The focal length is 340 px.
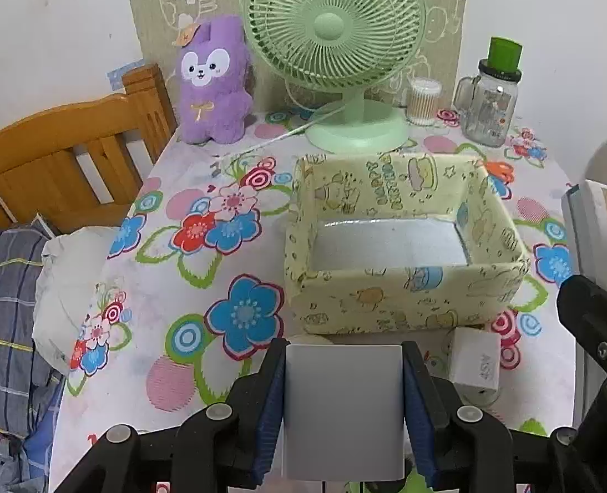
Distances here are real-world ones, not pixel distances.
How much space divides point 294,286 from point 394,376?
150mm

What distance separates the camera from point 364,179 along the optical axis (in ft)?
1.150

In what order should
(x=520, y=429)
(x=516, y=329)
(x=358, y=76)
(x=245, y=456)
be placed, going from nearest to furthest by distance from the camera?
(x=245, y=456) → (x=520, y=429) → (x=516, y=329) → (x=358, y=76)

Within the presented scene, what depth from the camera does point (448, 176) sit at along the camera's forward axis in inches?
13.38

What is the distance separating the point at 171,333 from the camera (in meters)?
0.333

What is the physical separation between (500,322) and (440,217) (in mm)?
144

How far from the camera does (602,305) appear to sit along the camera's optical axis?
0.071 meters

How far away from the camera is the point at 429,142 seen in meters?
0.514

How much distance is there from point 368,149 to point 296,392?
1.482 feet

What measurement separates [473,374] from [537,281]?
0.162 m

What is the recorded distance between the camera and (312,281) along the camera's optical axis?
23.7 cm

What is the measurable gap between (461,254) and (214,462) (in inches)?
13.85

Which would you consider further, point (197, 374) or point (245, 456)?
point (197, 374)

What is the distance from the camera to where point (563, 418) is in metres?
0.219

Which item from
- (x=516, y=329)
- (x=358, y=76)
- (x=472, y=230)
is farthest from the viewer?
(x=358, y=76)

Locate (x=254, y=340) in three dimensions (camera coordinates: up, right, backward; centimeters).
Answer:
(-9.0, -4.8, -31.9)

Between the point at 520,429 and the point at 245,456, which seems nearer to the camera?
the point at 245,456

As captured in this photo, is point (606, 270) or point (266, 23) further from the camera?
point (266, 23)

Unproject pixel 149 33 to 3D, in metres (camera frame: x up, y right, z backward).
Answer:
(0.394, -0.297, -0.498)

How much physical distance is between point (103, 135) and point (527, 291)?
2.626 feet

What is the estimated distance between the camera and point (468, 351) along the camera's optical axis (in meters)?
0.260

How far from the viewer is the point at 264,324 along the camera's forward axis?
0.331m

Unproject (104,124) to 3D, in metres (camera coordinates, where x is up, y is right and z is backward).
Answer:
(0.257, -0.424, -0.598)
